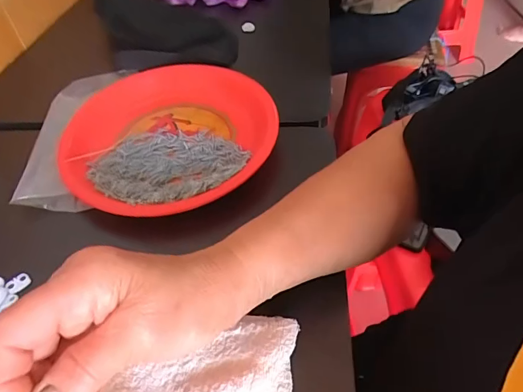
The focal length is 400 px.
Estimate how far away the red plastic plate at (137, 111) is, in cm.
43.8
